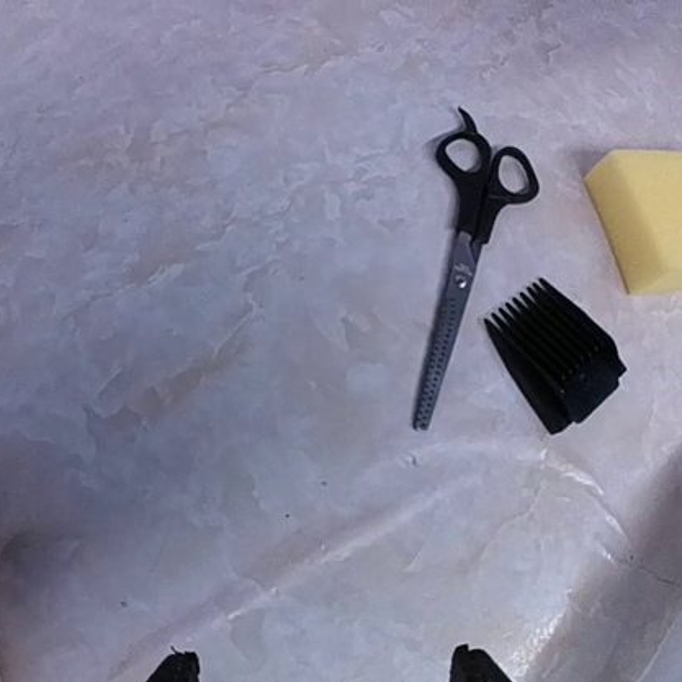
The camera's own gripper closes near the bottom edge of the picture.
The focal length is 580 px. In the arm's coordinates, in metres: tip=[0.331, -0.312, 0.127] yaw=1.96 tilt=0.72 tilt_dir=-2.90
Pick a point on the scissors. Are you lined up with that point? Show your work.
Scissors: at (483, 195)
Where the gripper would land if it went straight down: (286, 608)
Error right in the image ≈ 0.094 m
Error up in the image ≈ 0.180 m
Image right, in the arm's axes = (cos(yaw), sin(yaw)) = (cos(1.96), sin(1.96)) = (-0.379, 0.925)
Image up, in the arm's axes = (-sin(yaw), cos(yaw)) = (-0.925, -0.379)
Move = error right · image right + error up · image up = 0.094 · (-0.379, 0.925) + 0.180 · (-0.925, -0.379) = (-0.202, 0.019) m
New position = tip + move = (0.331, -0.312) + (-0.202, 0.019) = (0.129, -0.293) m
Length of the move = √((-0.202)² + 0.019²) = 0.203 m
Lined up (within 0.02 m)? 0.203 ≥ 0.02, so no
